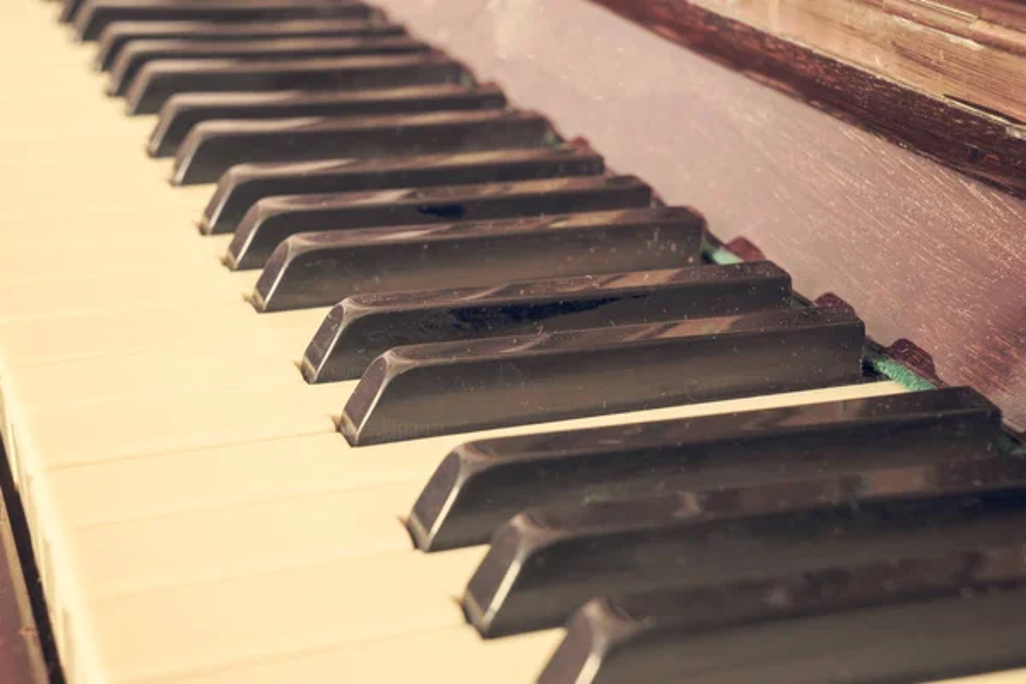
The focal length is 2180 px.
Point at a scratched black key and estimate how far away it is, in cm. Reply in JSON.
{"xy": [707, 460], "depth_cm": 30.9}
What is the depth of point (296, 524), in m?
0.30
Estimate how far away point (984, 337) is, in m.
0.34
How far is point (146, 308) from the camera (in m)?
0.37
